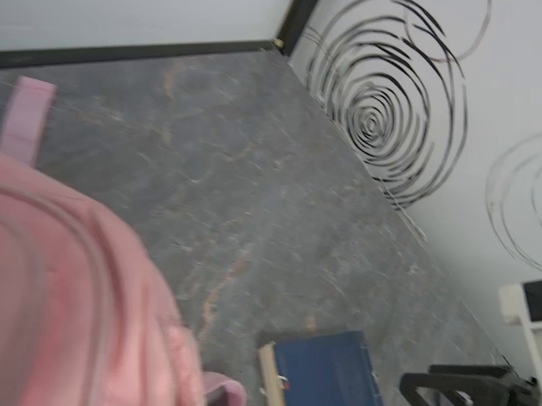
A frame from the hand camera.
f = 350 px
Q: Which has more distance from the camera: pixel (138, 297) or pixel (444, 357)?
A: Pixel (444, 357)
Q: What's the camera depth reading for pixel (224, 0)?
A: 0.538 metres
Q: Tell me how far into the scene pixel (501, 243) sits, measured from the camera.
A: 0.481 metres
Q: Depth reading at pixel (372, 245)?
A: 0.477 metres
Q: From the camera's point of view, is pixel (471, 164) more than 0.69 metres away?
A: No
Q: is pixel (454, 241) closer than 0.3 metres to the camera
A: No
